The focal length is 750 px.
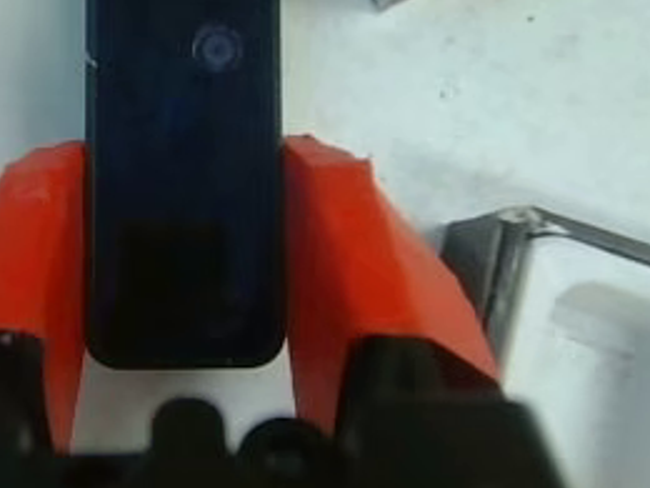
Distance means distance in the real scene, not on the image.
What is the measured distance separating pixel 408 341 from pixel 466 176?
0.060m

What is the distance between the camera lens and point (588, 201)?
0.138 meters

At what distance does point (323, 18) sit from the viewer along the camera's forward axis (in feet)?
0.418

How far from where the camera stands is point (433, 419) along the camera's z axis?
0.064 metres

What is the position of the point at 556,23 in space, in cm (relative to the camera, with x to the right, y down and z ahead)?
(4.0, -3.9, 14.0)

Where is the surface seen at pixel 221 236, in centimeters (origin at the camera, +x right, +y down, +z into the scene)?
(-1.5, -0.1, 10.5)

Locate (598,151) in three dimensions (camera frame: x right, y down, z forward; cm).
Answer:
(4.6, -1.6, 14.0)

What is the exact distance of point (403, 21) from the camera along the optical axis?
5.19 inches

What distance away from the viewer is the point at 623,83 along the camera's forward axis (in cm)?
14.3

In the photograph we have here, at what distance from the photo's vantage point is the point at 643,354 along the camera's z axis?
131 mm

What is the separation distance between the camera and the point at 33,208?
8.9 cm

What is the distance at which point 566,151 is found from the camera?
0.138 meters

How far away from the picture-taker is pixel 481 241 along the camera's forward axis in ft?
0.379

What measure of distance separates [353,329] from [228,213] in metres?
0.033

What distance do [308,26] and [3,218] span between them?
0.208ft

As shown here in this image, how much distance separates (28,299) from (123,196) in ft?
0.096
